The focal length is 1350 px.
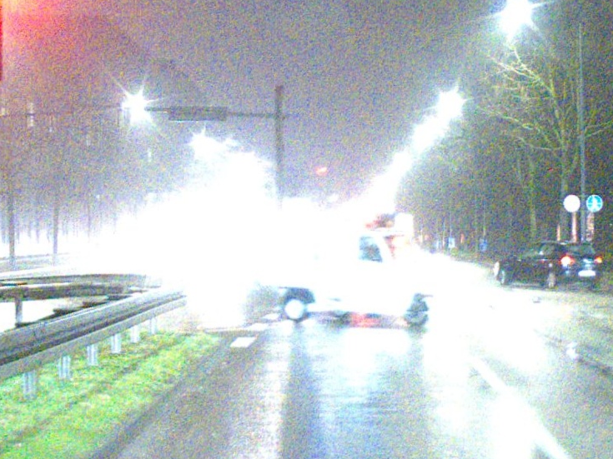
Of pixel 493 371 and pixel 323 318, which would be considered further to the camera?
pixel 323 318

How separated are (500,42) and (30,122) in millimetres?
22124

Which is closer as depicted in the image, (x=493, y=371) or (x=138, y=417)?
(x=138, y=417)

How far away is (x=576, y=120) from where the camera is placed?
57.1 meters

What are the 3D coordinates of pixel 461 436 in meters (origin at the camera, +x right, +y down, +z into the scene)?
(1.25, 1.59, 10.80)

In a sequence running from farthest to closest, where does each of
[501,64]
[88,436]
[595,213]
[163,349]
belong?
[501,64] → [595,213] → [163,349] → [88,436]

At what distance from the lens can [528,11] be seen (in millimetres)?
52926

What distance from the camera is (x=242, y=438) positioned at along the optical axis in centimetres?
1068

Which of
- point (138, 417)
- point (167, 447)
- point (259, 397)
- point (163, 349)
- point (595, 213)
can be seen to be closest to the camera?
point (167, 447)

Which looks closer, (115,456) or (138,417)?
(115,456)

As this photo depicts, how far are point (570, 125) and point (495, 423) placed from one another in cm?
4941

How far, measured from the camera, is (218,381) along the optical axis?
1449cm

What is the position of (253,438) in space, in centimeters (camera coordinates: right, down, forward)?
(-42, 157, 1061)

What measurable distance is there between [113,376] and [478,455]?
13.4 feet

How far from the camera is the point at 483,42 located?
58.5 metres

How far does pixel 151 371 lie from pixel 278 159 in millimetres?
32049

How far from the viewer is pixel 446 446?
404 inches

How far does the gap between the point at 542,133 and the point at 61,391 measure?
155ft

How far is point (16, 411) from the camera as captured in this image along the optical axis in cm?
1022

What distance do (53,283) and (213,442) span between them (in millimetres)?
9174

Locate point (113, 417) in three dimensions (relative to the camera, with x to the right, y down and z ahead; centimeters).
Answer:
(-146, 136, 1030)

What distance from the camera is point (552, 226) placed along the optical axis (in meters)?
52.5

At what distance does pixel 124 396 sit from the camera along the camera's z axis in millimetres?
11514
